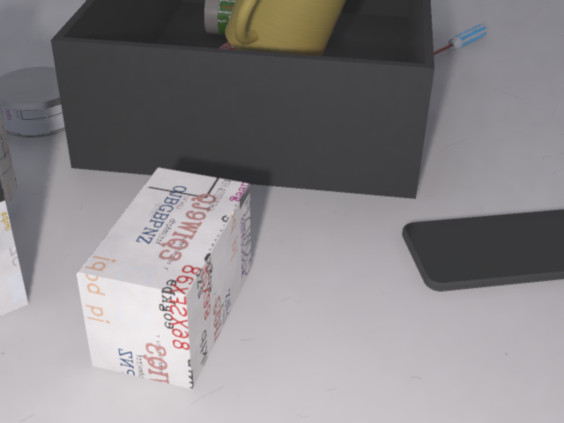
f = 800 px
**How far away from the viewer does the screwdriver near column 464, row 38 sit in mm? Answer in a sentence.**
The estimated depth of the screwdriver near column 464, row 38 from the camera is 911mm.

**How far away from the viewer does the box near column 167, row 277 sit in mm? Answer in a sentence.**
The estimated depth of the box near column 167, row 277 from the camera is 462mm.

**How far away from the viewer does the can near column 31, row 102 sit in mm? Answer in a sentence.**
The estimated depth of the can near column 31, row 102 from the camera is 720mm.

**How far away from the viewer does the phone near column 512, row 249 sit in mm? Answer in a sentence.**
The estimated depth of the phone near column 512, row 249 from the camera is 602mm.

